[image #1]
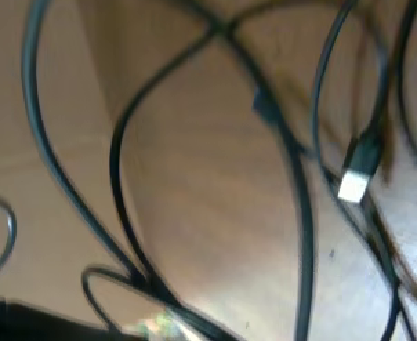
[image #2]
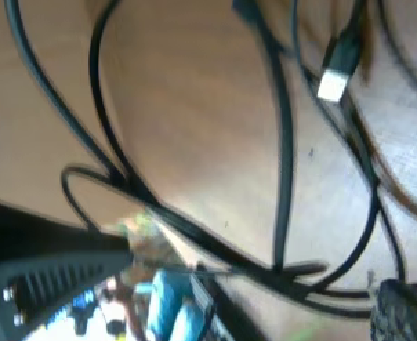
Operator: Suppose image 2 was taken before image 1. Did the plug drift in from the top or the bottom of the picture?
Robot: The top.
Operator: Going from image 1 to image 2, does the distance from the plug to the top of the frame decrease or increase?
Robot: Decrease.
